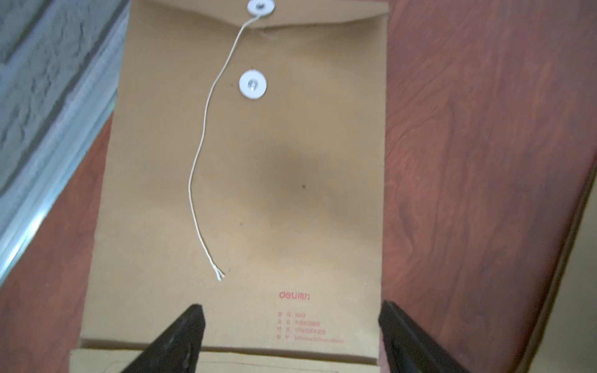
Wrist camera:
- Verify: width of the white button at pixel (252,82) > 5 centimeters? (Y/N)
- N.
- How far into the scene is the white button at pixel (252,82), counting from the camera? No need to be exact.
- 19 centimeters.
